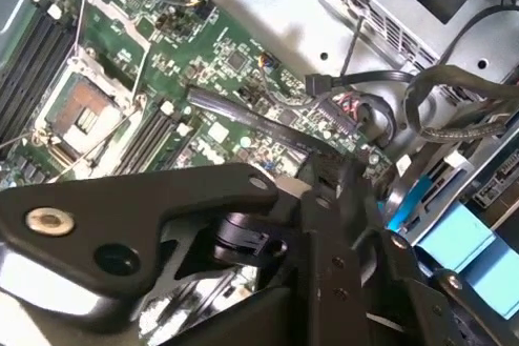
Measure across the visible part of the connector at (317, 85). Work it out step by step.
Real span ≈ 2.0 cm
Opposite edges: (305, 85), (333, 85)
Apparent span = 333 − 305 = 28 px
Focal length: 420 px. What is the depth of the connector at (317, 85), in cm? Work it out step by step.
Distance = focal length × real span ÷ apparent span = 420 × 2.0 ÷ 28 = 30.0 cm
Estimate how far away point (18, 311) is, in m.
0.064
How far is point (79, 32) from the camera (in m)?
0.319
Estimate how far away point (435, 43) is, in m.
0.222
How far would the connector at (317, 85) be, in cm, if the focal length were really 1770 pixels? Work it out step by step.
Distance = focal length × real span ÷ apparent span = 1770 × 2.0 ÷ 28 = 126.4 cm
